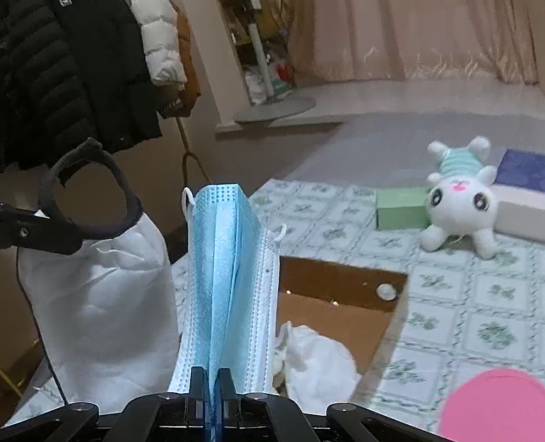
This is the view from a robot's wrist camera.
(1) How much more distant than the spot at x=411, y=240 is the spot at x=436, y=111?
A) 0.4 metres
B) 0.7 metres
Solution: B
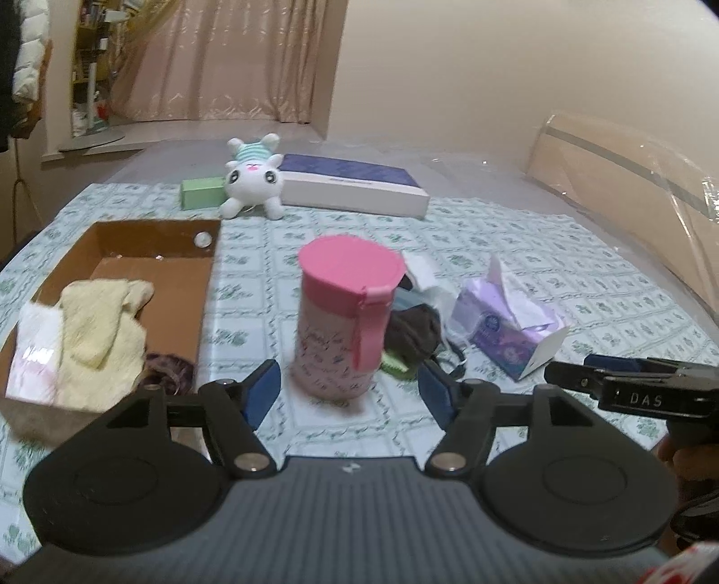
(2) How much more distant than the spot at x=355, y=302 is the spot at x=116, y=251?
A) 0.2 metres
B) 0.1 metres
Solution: A
